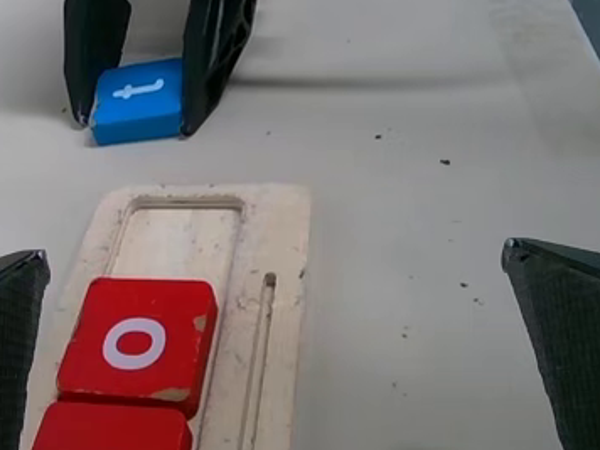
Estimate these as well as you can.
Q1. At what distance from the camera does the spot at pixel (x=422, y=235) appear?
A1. 17 cm.

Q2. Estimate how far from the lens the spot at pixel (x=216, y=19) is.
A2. 20 cm.

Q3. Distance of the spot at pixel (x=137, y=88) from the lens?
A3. 21 cm.

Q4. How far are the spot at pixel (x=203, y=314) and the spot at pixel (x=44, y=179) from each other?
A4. 9 cm.

